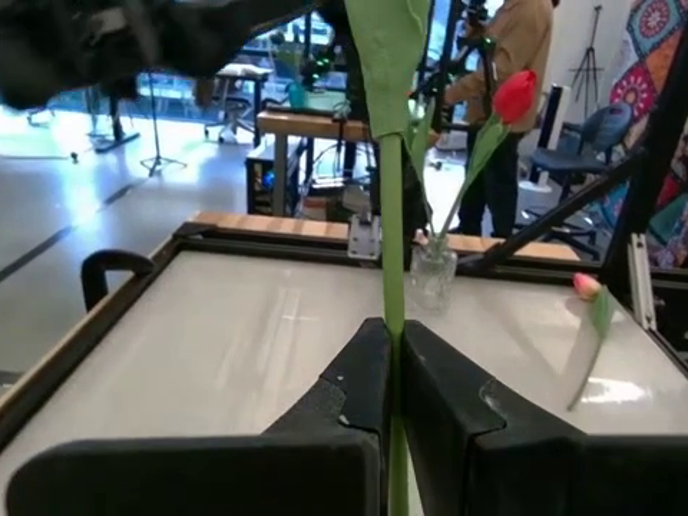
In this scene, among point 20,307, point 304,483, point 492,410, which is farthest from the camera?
point 20,307

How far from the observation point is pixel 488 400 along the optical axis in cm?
6.6

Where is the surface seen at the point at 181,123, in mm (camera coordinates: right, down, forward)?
(-1589, -1309, 4564)

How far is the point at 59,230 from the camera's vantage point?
8.838 feet

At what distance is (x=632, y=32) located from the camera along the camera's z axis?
9.892 ft

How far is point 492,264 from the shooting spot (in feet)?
2.507

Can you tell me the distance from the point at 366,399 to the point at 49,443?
456 millimetres

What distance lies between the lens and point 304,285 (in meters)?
0.698

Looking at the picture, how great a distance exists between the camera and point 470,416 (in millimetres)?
62

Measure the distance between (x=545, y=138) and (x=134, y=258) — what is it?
3.779 metres

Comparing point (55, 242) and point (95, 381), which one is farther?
point (55, 242)

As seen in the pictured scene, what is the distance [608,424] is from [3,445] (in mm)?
582

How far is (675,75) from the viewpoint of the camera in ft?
2.045

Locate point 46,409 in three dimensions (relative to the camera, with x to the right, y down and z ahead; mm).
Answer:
(-285, 145, 444)

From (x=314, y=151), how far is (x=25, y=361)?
2.059 meters

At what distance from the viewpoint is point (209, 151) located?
4377 mm

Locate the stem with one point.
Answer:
(392, 287)

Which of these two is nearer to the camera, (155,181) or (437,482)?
(437,482)
